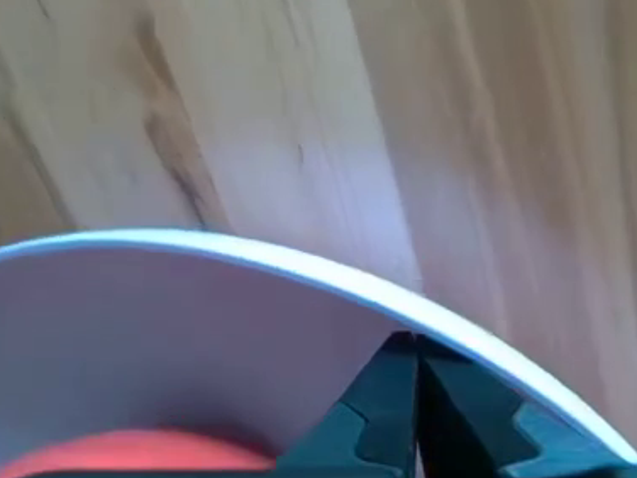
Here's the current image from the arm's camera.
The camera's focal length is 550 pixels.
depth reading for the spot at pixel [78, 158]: 146 mm
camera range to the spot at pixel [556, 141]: 103 mm
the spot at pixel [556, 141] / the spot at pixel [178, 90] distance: 82 mm
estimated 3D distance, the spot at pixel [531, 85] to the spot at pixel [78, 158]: 110 mm
